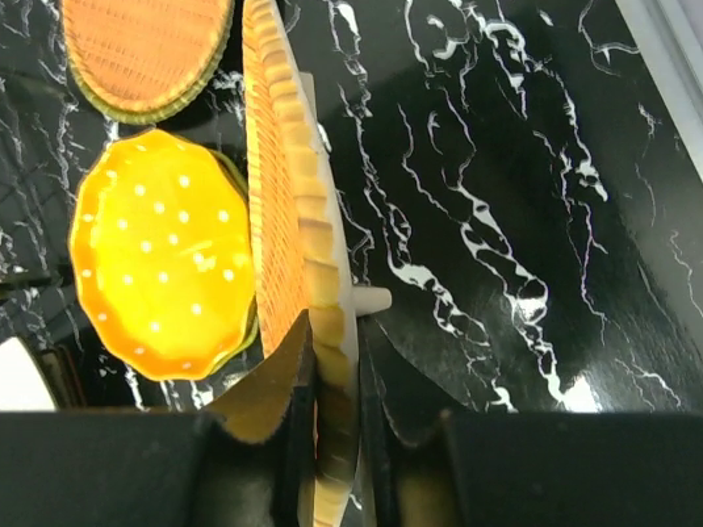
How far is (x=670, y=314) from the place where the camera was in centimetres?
30.2

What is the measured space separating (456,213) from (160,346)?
0.26 metres

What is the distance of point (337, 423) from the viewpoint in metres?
0.12

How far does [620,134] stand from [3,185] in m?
0.57

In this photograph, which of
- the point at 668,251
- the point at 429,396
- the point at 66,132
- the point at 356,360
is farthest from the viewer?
the point at 66,132

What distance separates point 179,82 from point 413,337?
257 millimetres

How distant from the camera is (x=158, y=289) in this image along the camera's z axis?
420mm

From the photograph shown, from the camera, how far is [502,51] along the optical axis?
1.063 feet

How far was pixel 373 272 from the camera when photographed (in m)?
0.37

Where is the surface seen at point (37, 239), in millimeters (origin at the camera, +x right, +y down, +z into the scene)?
(-317, -24, 509)

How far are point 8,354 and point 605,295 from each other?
1.568ft

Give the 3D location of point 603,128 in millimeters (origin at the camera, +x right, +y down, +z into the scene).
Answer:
(150, -81, 306)

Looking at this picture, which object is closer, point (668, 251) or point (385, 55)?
point (668, 251)

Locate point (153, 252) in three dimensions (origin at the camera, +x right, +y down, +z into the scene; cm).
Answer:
(-16.2, -0.9, 41.7)

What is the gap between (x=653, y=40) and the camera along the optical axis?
293mm

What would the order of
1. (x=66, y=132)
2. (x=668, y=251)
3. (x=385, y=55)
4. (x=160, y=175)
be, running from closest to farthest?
(x=668, y=251), (x=385, y=55), (x=160, y=175), (x=66, y=132)

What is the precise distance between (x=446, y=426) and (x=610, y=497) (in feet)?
0.04

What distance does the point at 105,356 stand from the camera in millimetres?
485

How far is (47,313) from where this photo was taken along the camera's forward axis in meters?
0.51

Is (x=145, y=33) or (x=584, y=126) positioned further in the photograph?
(x=145, y=33)

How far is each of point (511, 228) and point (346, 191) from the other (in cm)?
11.9

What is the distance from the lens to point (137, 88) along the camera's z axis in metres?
0.41

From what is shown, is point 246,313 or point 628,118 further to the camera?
point 246,313
